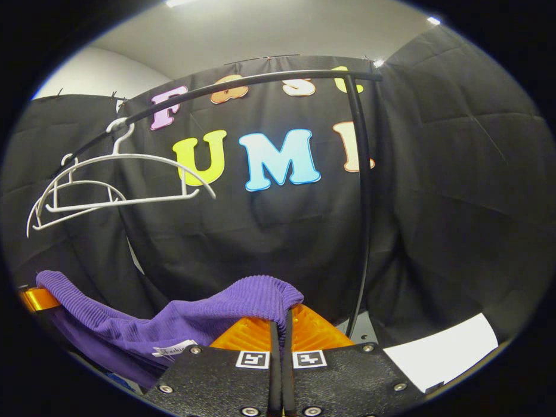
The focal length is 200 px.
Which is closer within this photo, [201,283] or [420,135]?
[420,135]

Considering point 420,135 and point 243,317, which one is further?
point 420,135

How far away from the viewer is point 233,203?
2.989 feet

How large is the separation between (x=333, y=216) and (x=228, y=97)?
3.041ft

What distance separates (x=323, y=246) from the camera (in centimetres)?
90.6

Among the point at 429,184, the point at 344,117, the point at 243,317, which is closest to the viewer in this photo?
the point at 243,317

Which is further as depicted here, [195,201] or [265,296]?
[195,201]

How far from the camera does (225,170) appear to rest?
0.905m

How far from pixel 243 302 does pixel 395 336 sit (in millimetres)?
1255

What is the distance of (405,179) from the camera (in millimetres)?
798

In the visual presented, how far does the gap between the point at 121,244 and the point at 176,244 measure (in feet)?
1.457

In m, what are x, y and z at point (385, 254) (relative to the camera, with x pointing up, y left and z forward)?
(-0.282, -0.585, 0.900)

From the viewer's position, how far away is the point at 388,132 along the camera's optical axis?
2.760 feet

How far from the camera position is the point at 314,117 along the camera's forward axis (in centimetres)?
86.6

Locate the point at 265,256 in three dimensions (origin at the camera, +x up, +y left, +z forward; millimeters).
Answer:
(-271, 61, 915)

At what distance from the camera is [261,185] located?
900 mm

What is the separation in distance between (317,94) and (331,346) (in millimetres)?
1126

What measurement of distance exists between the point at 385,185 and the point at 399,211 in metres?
0.172

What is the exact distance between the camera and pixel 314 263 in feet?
2.996

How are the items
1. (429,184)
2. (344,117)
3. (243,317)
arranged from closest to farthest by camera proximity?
(243,317) → (429,184) → (344,117)

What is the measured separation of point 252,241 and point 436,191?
2.929 ft

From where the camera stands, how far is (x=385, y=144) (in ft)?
2.804

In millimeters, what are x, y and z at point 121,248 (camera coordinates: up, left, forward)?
(-282, 1010, 901)
